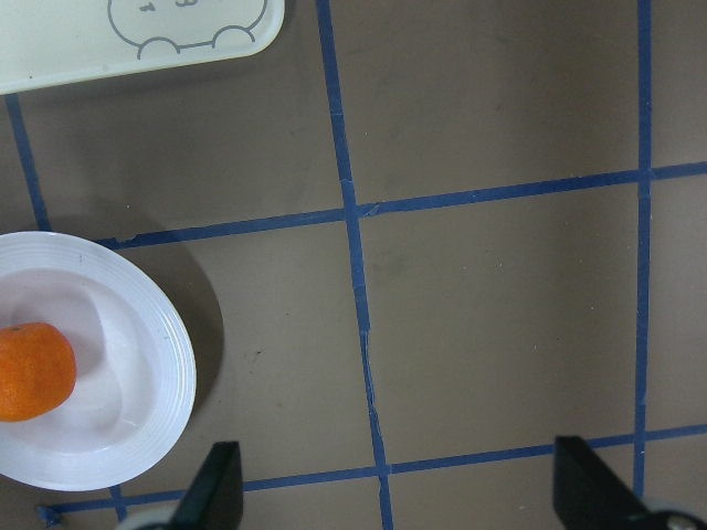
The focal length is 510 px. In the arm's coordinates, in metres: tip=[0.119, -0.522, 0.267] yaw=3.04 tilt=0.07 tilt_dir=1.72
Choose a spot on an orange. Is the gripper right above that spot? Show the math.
Orange: pixel (38, 363)
Where the gripper would land: (365, 277)
Error right in the picture ≈ -0.244 m
Error up in the picture ≈ -0.047 m
Picture right, in the arm's axes = (cos(yaw), sin(yaw)) = (cos(3.04), sin(3.04)) = (-0.995, 0.101)
Picture up, in the arm's axes = (-sin(yaw), cos(yaw)) = (-0.101, -0.995)
Move = error right · picture right + error up · picture up = -0.244 · (-0.995, 0.101) + (-0.047) · (-0.101, -0.995) = (0.248, 0.022) m
Target = tip + move = (0.119, -0.522) + (0.248, 0.022) = (0.367, -0.500) m
Length of the move = √(0.248² + 0.022²) = 0.249 m
Lined up (within 0.02 m)? 0.249 ≥ 0.02, so no
